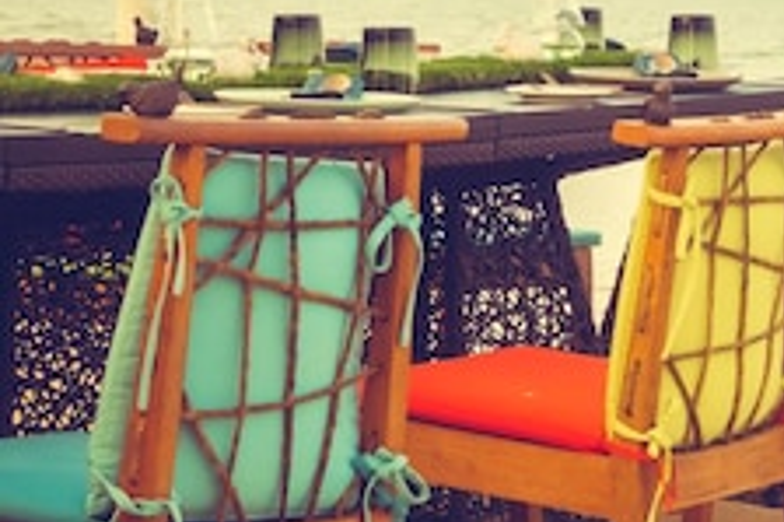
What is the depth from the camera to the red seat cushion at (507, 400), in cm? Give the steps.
Edge pixels: (408, 381), (604, 407)
Actual size across the line of sight ~ 24.8 cm
Size in the image = sqrt((604 - 408)**2 + (407 - 381)**2) = 198 px
Focal length ~ 2380 px
Distance from the camera = focal length * actual size / size in the image = 2380 * 24.8 / 198 = 298.1 cm
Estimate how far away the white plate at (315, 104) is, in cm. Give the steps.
Edge pixels: (208, 101), (422, 104)
Actual size across the line of sight ~ 29.0 cm
Size in the image = sqrt((422 - 208)**2 + (104 - 101)**2) = 214 px
Distance from the camera = focal length * actual size / size in the image = 2380 * 29.0 / 214 = 322.5 cm
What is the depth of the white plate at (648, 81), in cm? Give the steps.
Edge pixels: (558, 80), (739, 80)
Actual size across the line of sight ~ 29.3 cm
Size in the image = 739 - 558 = 181 px
Distance from the camera = focal length * actual size / size in the image = 2380 * 29.3 / 181 = 385.3 cm
